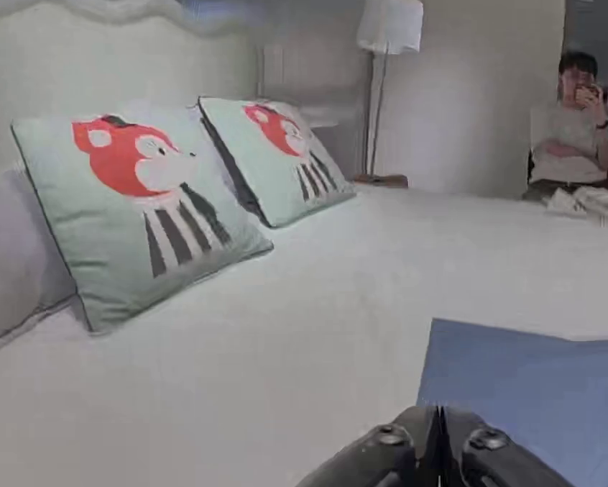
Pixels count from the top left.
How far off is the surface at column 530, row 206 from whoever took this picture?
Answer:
Around 1.17m
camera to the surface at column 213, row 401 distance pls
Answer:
Around 0.44m
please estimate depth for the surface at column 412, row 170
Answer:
Around 2.95m
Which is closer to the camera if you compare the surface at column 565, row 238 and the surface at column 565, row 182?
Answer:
The surface at column 565, row 238
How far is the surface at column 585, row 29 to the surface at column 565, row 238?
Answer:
Around 2.26m
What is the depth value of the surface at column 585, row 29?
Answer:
Around 2.07m
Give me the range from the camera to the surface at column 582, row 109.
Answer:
Around 1.48m
